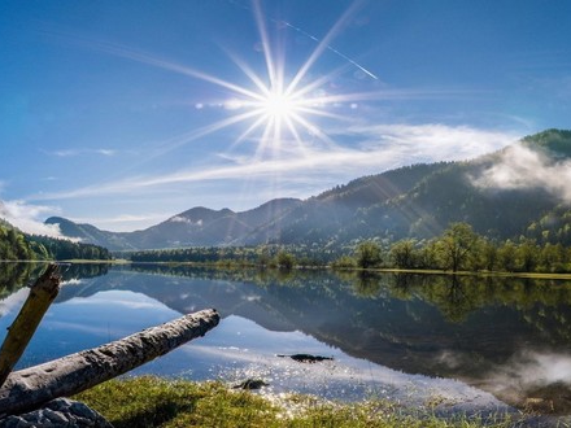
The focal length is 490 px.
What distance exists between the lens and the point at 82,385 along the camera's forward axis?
1414 centimetres

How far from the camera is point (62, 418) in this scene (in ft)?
37.7

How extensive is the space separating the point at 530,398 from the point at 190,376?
15.1 m

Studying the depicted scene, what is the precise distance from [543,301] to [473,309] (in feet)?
55.8

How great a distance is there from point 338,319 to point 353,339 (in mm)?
12435

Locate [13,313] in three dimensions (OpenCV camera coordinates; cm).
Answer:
(-2511, 923, 4612)

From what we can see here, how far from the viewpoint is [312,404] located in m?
17.9

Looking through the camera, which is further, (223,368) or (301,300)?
(301,300)

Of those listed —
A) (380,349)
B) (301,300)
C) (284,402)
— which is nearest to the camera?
(284,402)

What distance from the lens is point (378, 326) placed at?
143 ft

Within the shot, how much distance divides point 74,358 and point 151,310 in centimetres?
4454

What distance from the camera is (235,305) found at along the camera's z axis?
65.3m

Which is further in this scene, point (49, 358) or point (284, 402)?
point (49, 358)

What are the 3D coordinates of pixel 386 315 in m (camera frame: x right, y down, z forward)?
(10.68, 10.83, 51.42)

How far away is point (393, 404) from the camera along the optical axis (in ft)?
60.4

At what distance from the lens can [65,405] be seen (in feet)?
39.4

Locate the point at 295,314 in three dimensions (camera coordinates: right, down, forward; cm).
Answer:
(114, 1141, 5523)

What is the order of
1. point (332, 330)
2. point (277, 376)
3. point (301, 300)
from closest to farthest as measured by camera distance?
point (277, 376), point (332, 330), point (301, 300)

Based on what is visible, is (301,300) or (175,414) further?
(301,300)

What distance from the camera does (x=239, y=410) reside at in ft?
52.1

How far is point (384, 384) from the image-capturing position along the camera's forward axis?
879 inches

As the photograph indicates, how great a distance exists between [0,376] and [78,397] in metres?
8.22

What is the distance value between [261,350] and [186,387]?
13.4m
